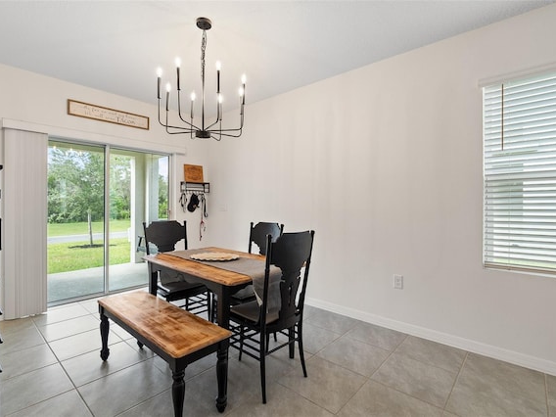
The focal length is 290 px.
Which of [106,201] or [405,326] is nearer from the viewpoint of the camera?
[405,326]

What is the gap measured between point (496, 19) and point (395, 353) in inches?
110

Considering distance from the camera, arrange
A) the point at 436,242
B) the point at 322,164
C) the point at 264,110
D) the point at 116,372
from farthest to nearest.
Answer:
the point at 264,110
the point at 322,164
the point at 436,242
the point at 116,372

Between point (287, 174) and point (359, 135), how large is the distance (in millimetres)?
1067

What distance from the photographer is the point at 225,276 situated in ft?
6.49

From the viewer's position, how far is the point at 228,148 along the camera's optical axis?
4.55 m

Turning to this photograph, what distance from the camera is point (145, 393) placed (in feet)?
6.08

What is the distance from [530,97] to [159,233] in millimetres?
3439

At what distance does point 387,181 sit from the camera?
2.90 metres

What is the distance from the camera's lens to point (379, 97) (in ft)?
9.66

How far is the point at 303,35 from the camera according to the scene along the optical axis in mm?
2483

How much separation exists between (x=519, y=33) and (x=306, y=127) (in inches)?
80.2

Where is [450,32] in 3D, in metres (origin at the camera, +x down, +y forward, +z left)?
(-1.50, 2.45, -1.47)

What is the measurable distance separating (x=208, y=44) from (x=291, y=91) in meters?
1.33

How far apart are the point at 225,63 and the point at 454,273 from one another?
9.73ft

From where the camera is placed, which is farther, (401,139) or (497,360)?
(401,139)

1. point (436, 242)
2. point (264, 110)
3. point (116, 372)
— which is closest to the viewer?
point (116, 372)

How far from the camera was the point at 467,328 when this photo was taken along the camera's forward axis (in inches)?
96.0

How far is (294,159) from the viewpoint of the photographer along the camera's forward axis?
12.0 ft

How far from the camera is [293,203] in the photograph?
3.70 metres

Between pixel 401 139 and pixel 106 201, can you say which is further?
pixel 106 201

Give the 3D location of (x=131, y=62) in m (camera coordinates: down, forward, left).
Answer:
(-1.50, 2.95, 1.50)

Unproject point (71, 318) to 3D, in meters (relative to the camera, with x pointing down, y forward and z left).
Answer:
(1.16, 3.06, 2.18)
